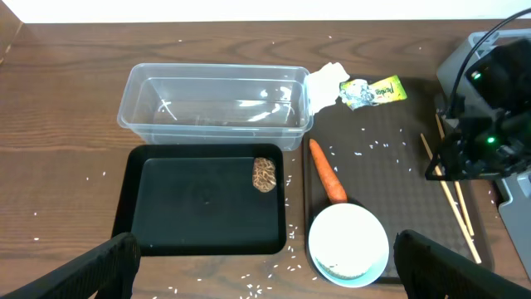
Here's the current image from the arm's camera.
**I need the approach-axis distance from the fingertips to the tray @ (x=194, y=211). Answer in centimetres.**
30.2 centimetres

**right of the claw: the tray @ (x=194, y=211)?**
no

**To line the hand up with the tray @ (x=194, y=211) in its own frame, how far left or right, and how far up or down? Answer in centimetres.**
left 12.7 centimetres and down 23.0 centimetres

